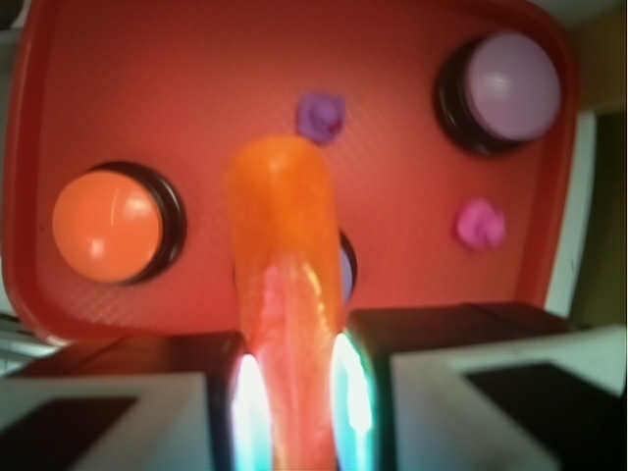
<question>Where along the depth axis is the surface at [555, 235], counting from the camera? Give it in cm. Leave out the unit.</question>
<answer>24.0</answer>
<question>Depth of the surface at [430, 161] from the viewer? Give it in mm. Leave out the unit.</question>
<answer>238</answer>
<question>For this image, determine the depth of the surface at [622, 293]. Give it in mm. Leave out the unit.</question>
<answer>223</answer>
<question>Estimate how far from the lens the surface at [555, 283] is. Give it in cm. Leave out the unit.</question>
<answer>26.2</answer>
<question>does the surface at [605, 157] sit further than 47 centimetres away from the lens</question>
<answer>No.</answer>
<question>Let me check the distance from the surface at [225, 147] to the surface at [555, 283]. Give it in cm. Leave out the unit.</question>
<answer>29.3</answer>
